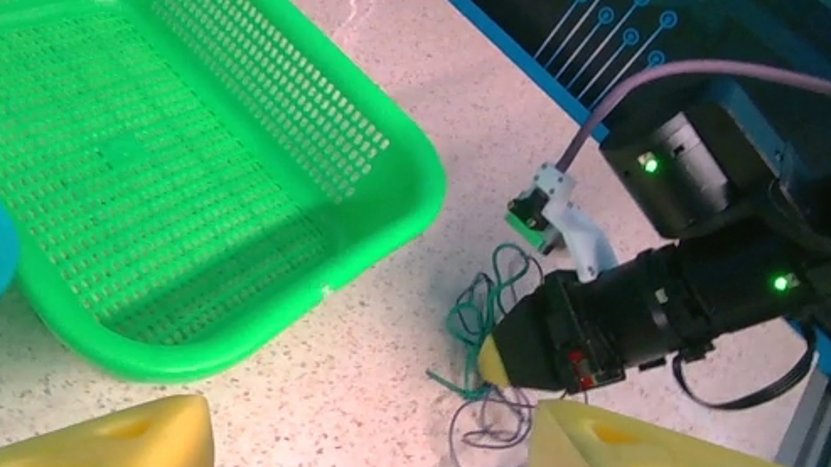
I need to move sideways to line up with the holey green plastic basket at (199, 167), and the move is 126 mm to the left.
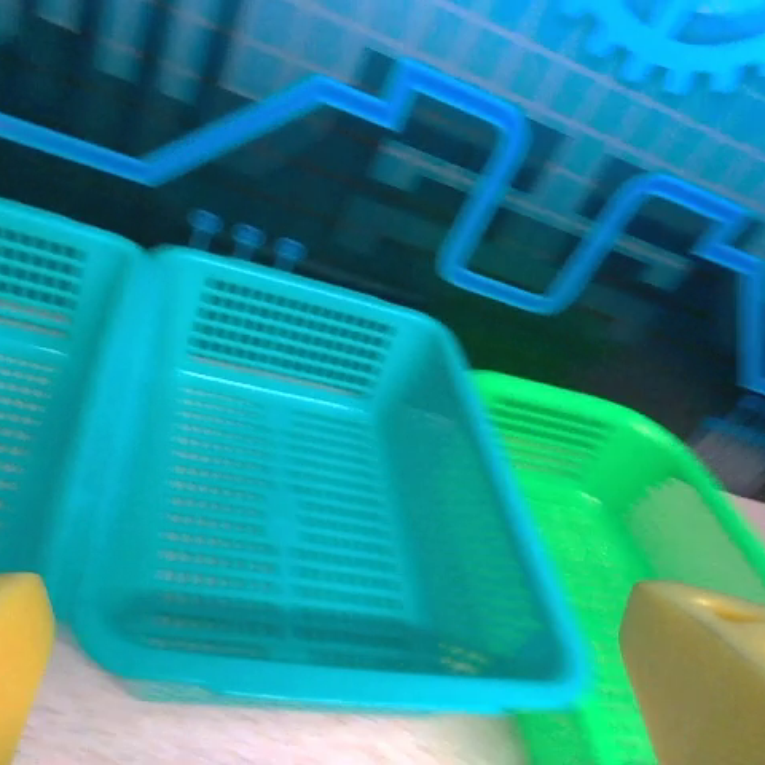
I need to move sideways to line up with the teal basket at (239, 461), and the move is 75 mm to the left.
